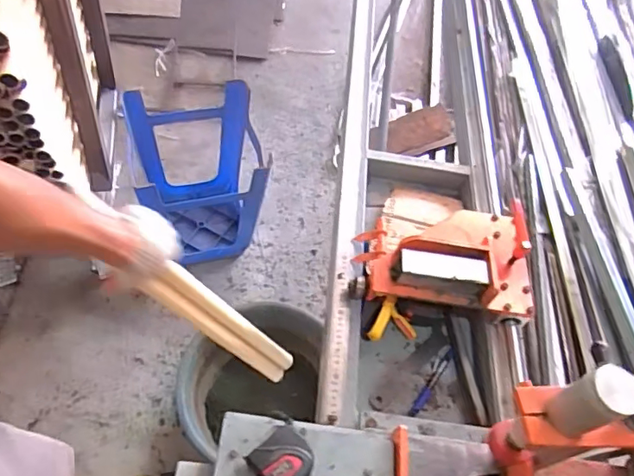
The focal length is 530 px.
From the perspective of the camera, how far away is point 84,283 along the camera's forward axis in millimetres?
1421

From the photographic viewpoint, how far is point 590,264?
5.175 feet

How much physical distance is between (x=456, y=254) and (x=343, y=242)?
19.5 centimetres

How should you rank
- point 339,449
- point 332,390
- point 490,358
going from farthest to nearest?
point 490,358 → point 332,390 → point 339,449

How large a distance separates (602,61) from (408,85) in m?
0.751

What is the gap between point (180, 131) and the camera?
1816mm

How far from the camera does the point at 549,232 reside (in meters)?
1.661

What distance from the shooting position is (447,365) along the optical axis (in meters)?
0.865

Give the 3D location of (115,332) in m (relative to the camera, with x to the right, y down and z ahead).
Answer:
(-0.533, 0.247, 1.413)

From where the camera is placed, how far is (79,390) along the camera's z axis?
1331mm

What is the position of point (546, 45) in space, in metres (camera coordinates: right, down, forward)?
(0.933, -0.786, 2.141)

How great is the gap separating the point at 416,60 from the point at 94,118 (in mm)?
1489

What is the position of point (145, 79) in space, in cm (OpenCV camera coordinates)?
(-62.1, -57.2, 187.2)

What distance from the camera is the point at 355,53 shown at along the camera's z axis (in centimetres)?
116.7

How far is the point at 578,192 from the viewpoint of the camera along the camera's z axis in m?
1.732

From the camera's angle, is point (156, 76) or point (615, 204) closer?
point (615, 204)

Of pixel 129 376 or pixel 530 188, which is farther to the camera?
pixel 530 188

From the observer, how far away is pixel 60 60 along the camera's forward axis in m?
0.942

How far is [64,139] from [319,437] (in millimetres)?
785

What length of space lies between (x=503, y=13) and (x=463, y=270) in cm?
191.5

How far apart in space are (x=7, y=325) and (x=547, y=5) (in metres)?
2.354

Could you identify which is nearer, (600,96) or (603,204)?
(603,204)

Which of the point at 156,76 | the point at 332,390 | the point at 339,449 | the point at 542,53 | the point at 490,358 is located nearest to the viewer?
the point at 339,449
